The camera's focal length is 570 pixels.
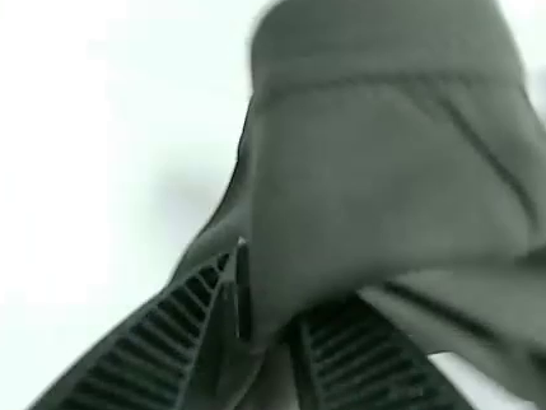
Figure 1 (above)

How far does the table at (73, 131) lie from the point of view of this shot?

11.1 inches.

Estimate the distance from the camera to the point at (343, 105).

4.7 inches.

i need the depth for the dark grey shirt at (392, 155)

4.7 inches.

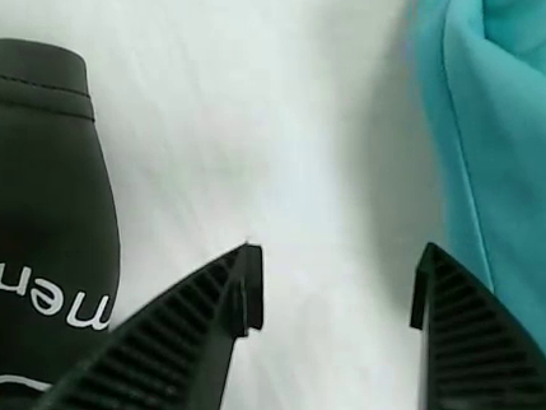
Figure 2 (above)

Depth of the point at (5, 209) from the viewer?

6.7 inches.

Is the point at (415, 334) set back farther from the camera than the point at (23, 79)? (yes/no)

Yes.

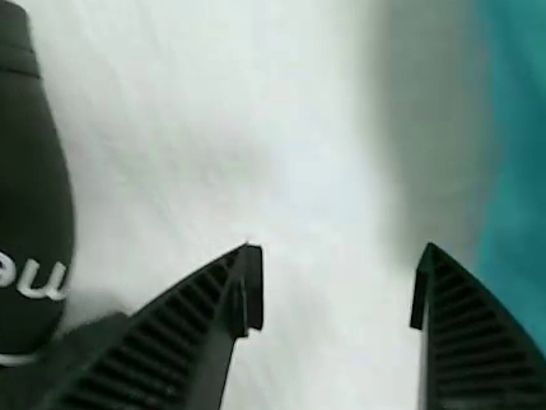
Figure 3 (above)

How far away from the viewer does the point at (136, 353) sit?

3.8 inches.

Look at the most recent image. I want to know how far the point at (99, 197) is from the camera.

7.3 inches.

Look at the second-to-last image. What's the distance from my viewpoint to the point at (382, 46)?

6.8 inches.

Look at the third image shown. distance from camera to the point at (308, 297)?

7.5 inches.

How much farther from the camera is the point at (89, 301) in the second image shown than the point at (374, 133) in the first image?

2.9 inches.

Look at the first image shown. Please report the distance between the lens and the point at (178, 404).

3.5 inches.

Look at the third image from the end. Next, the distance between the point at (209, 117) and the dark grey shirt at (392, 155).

5.8 inches.

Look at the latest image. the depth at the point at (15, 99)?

6.1 inches.

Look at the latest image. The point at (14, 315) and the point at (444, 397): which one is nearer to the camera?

The point at (444, 397).

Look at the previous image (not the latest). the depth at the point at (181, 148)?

7.5 inches.

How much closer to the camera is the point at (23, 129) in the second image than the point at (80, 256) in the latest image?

1.3 inches.

